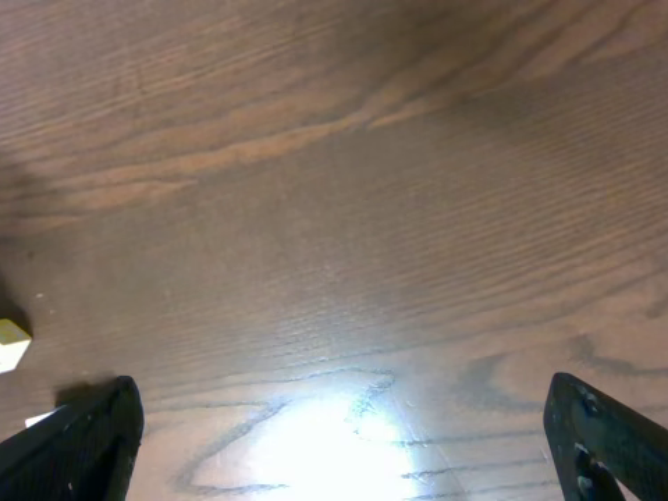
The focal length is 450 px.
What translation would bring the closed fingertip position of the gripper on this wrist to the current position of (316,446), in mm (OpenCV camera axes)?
(-13, 110, 239)

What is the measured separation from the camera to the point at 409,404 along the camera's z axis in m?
0.32

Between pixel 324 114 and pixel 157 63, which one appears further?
pixel 157 63

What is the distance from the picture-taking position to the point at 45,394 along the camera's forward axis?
0.37 meters

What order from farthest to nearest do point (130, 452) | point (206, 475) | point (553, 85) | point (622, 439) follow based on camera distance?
1. point (206, 475)
2. point (553, 85)
3. point (130, 452)
4. point (622, 439)

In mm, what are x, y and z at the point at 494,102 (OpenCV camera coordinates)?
(114, -105, 319)

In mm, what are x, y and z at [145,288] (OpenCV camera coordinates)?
(-150, 30, 360)

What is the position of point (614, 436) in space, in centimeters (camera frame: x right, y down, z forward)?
(4.5, 3.0, 7.2)

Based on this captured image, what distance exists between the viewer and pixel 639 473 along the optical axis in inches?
2.62

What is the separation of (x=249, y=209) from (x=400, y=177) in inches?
4.57

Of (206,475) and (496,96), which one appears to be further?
(206,475)

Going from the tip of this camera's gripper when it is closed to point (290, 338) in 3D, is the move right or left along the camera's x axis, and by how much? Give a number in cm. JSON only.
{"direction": "left", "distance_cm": 3.3}

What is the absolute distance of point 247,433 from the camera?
343 millimetres

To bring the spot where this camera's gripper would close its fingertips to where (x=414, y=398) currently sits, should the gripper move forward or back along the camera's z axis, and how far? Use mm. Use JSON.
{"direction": "forward", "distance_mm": 228}

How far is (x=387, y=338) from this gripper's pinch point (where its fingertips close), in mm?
238

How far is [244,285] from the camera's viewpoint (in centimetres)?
34.6

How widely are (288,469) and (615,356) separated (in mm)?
245

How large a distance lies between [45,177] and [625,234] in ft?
1.47

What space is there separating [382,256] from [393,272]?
0.01 meters

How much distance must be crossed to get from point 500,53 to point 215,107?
0.22 meters

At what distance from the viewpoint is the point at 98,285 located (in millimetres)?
367

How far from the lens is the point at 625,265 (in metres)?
0.30

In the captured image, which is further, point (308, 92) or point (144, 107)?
point (144, 107)

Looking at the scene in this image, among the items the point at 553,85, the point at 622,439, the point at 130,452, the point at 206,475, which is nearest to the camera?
the point at 622,439

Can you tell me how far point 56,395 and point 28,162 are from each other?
7.78 inches

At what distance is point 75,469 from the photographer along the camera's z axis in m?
0.07

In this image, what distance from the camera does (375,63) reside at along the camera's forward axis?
13.14 inches
